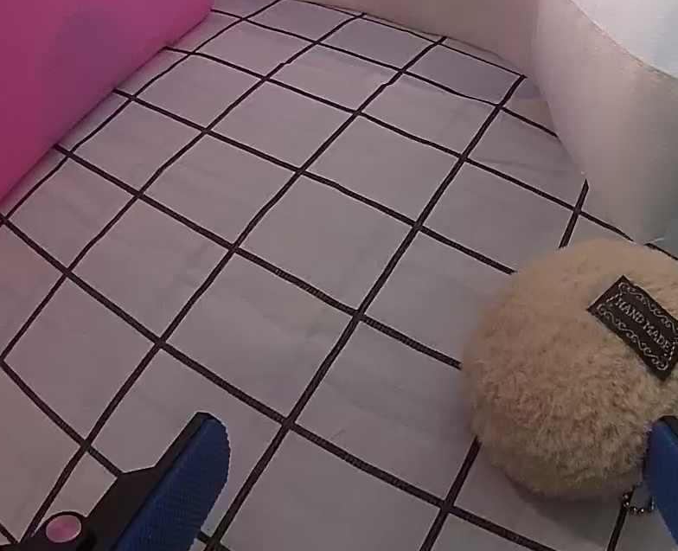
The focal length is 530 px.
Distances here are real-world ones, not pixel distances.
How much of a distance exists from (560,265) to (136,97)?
190mm

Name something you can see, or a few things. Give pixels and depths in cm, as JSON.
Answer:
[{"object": "fluffy pouch", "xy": [597, 368], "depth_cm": 10.2}]

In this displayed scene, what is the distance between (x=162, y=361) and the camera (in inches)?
5.87

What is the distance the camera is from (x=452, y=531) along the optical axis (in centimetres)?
12.2

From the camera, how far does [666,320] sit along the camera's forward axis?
106mm

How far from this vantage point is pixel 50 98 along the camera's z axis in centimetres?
18.0

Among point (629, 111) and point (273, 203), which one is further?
point (273, 203)

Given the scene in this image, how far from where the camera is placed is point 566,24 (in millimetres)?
159

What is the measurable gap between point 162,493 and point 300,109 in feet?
0.533

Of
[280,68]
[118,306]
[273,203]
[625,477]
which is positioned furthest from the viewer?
[280,68]

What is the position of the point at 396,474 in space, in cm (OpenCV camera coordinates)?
(1.4, 5.2, 13.0)

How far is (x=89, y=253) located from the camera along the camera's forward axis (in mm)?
171

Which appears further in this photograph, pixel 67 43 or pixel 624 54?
pixel 67 43

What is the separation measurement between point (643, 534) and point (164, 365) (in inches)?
5.68

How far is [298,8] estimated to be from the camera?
25.9 centimetres

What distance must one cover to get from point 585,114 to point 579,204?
0.034 m

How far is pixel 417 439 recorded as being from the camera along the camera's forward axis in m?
0.135

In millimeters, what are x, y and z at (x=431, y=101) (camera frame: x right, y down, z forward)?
(37, -73, 212)
